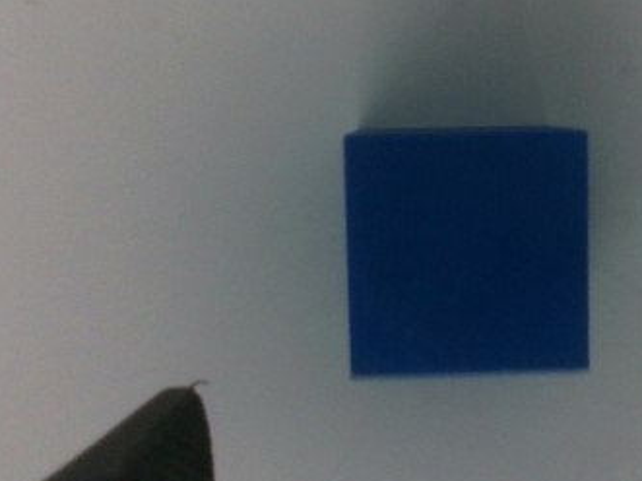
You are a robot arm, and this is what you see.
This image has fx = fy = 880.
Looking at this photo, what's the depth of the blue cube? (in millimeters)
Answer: about 181 mm
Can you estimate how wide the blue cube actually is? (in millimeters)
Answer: about 50 mm
